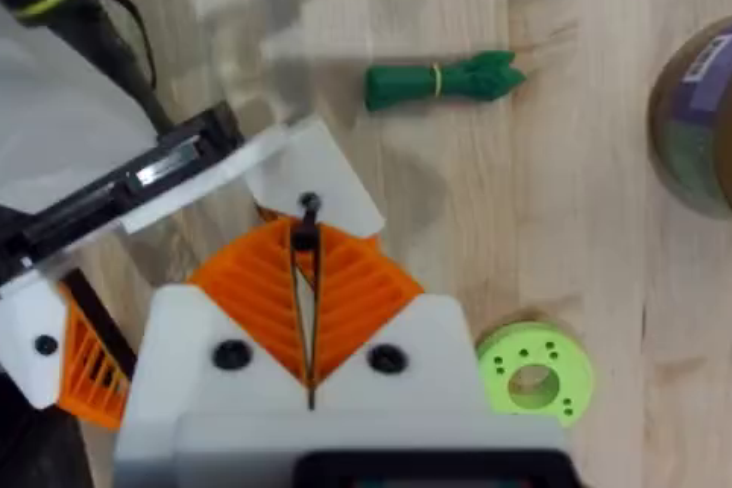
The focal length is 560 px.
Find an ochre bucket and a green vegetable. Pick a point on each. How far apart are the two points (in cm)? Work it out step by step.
Ochre bucket: at (731, 122), depth ≈ 28.8 cm
Green vegetable: at (442, 81), depth ≈ 36.1 cm
Difference across the image ≈ 13.6 cm
Depth difference = 36.1 - 28.8 = 7.3 cm
Straight-line distance = √(difference across the image² + depth difference²) = √(13.6² + 7.3²) = 15.4 cm
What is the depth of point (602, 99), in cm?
38.0
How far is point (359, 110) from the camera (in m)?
0.390
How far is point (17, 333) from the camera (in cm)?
24.0
